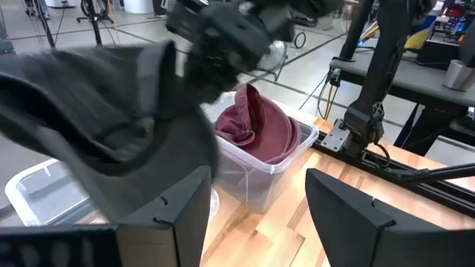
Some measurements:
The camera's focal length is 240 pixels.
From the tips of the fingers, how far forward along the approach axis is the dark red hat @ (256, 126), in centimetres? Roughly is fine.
40cm

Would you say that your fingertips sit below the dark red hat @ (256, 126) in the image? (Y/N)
Y

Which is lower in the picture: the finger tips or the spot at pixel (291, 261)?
the spot at pixel (291, 261)

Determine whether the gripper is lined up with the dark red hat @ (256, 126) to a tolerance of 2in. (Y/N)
N

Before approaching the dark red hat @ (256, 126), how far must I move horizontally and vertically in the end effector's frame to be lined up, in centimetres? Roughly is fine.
right: 2cm; down: 10cm

